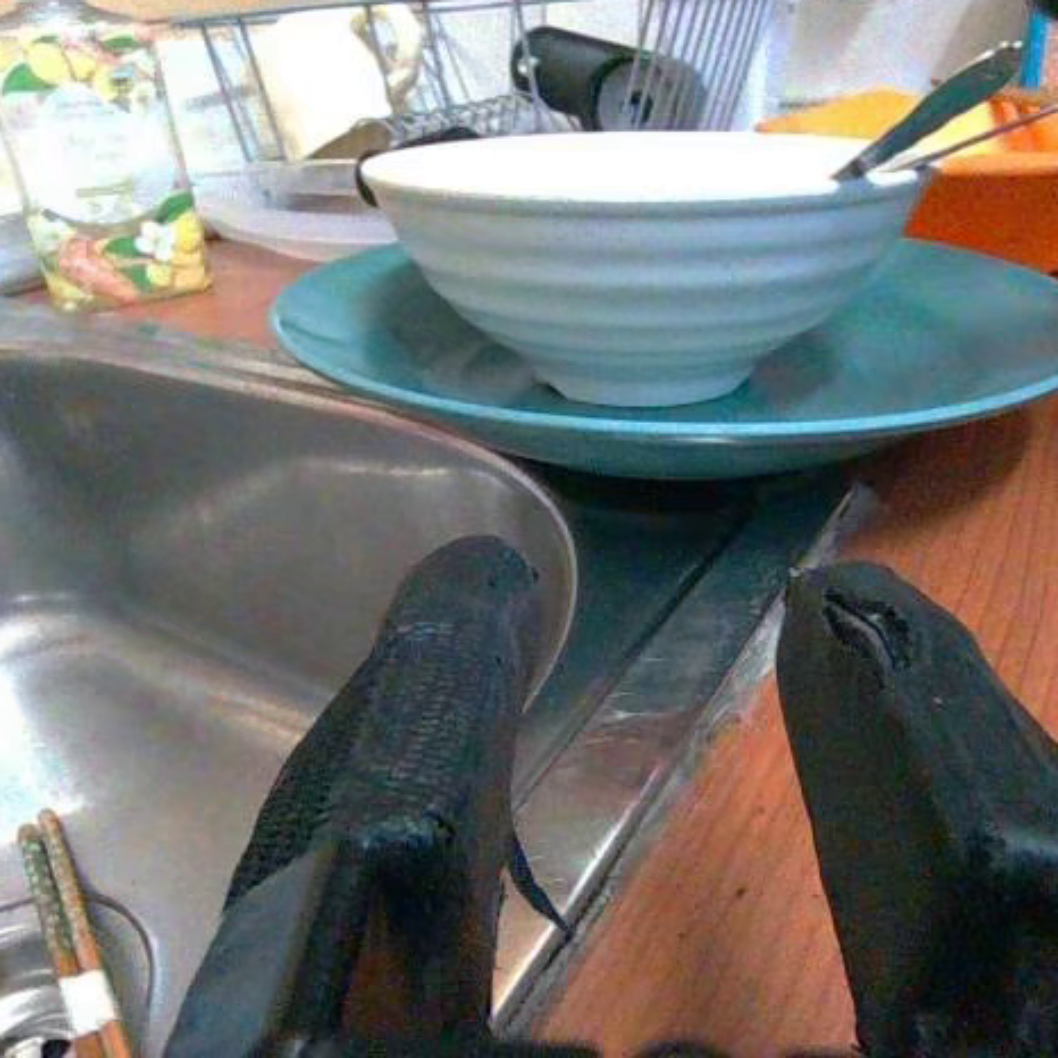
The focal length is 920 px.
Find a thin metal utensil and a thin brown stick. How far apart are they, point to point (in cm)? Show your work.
Thin metal utensil: pixel (993, 69), depth ≈ 17.0 cm
Thin brown stick: pixel (76, 911), depth ≈ 33.4 cm
Difference in the image plane ≈ 34.5 cm
Depth difference = 33.4 - 17.0 = 16.4 cm
Straight-line distance = √(difference in the image plane² + depth difference²) = √(34.5² + 16.4²) = 38.2 cm
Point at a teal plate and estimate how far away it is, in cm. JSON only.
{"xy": [954, 337], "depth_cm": 28.7}
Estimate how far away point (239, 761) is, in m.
0.389
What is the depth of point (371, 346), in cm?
27.1
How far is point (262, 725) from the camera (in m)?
0.397
